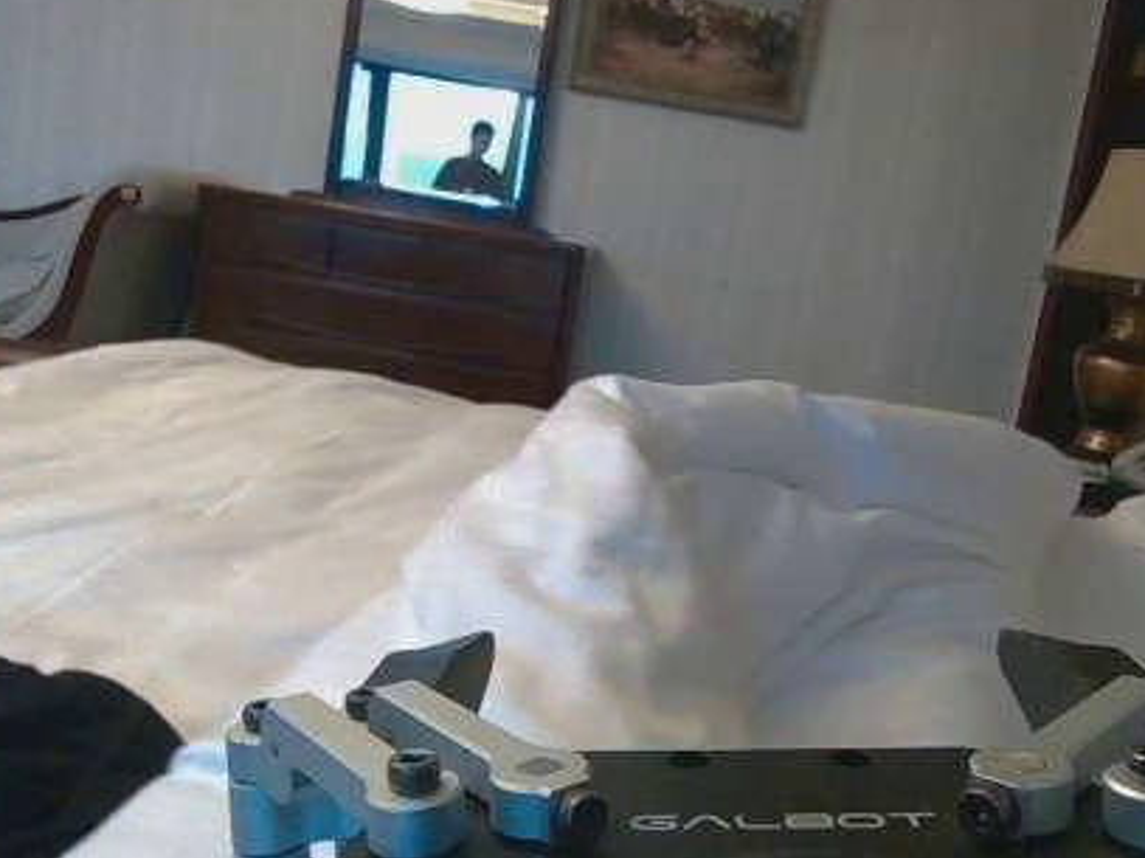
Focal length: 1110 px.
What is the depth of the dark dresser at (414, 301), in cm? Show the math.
Real span ≈ 114.0 cm
Endpoints: (197, 267), (572, 326)
Apparent span = √((572 − 197)² + (326 − 267)²) = 380 px
Depth = focal length × real span ÷ apparent span = 1110 × 114.0 ÷ 380 = 333.0 cm
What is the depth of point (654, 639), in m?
0.364
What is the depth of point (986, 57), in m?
3.738
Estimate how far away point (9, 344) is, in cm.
194.1
